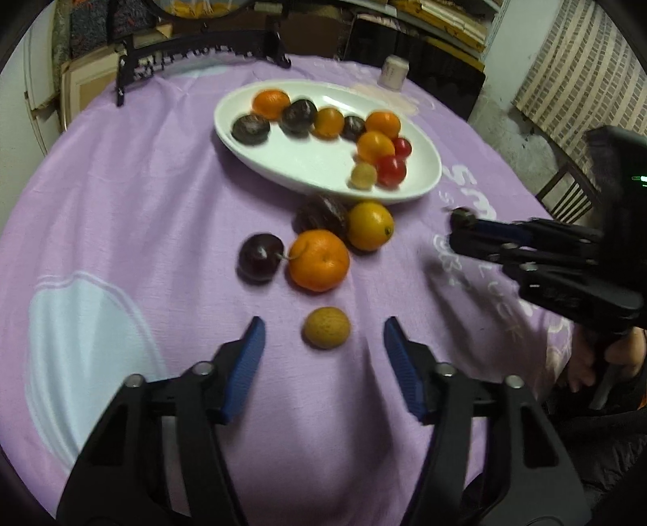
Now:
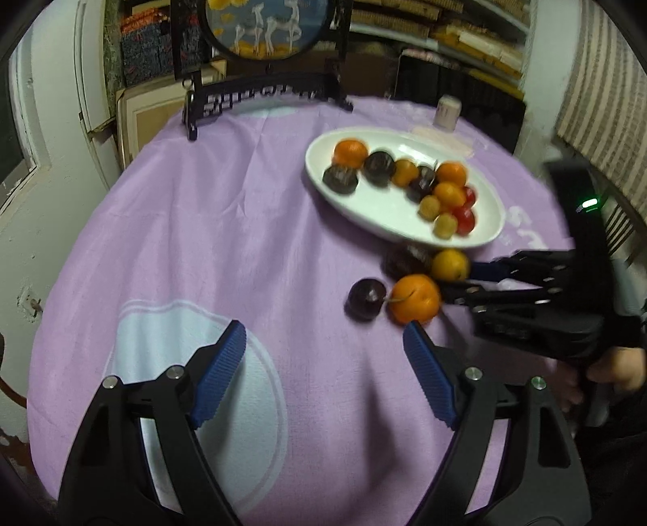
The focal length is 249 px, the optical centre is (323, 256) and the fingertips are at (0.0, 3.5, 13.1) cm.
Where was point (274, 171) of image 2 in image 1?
[188, 129]
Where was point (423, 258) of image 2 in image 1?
[338, 212]
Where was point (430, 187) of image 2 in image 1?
[356, 137]
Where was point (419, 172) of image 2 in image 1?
[346, 122]
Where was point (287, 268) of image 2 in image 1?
[175, 226]
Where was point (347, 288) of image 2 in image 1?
[238, 246]
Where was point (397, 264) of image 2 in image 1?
[309, 220]
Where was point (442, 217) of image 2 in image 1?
[359, 165]
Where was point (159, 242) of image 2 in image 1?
[70, 213]
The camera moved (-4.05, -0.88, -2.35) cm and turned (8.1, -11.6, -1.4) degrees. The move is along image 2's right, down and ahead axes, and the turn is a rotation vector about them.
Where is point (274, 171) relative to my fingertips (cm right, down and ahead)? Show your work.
Match in image 1: (188, 129)
Lens distortion: too large to triangulate
Estimated depth ≈ 30.2 cm
Right of the camera ≈ -6.3 cm
Down from the camera ≈ -10.9 cm
Offset = (right, down, depth) - fingertips = (-6.3, -10.9, 30.2) - (0.0, 3.5, 13.1) = (-6.3, -14.4, 17.1) cm
Would closing now pinch that exact spot? no
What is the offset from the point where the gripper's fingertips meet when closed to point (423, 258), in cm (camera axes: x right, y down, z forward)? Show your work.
Match in image 1: (338, 212)
Lens distortion: too large to triangulate
Estimated depth ≈ 18.6 cm
Right of the camera ≈ 7.9 cm
Down from the camera ≈ 0.1 cm
Offset = (right, down, depth) - fingertips = (7.9, 0.1, 18.6) - (0.0, 3.5, 13.1) = (7.9, -3.4, 5.5) cm
Would closing now pinch that exact spot? no
